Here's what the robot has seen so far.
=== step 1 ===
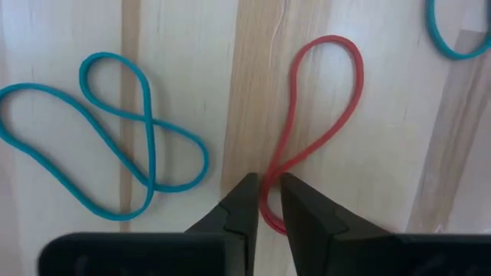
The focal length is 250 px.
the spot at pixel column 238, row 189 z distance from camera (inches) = 3
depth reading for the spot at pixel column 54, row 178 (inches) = 4
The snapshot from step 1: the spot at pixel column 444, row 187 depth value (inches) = 4
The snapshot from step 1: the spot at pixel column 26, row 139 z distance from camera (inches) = 4
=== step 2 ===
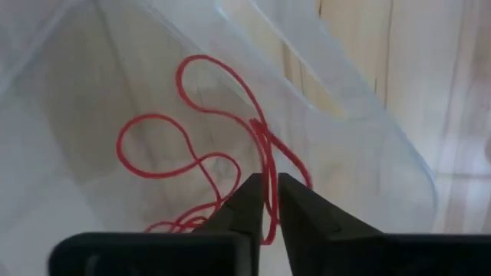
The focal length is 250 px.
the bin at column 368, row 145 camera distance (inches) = 7
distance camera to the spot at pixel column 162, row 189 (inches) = 5
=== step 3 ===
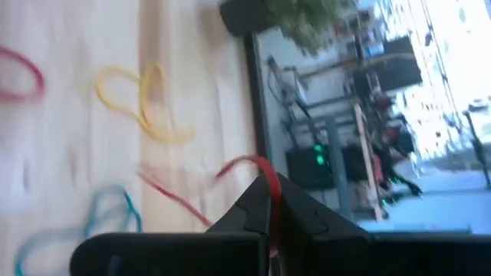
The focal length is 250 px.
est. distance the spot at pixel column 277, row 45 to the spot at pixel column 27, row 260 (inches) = 138
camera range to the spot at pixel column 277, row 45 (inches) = 131
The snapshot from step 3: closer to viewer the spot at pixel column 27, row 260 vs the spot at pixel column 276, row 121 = spot at pixel column 27, row 260
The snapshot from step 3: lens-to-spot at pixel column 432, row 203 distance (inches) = 108
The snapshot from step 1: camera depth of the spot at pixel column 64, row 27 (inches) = 3
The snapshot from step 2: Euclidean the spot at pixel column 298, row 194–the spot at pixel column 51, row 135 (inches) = 4
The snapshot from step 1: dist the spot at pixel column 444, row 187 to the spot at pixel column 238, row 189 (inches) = 4
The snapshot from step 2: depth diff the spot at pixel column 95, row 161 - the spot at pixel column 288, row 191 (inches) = 1
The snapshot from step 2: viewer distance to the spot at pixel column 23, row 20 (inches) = 4
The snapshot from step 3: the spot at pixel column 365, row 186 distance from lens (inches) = 108
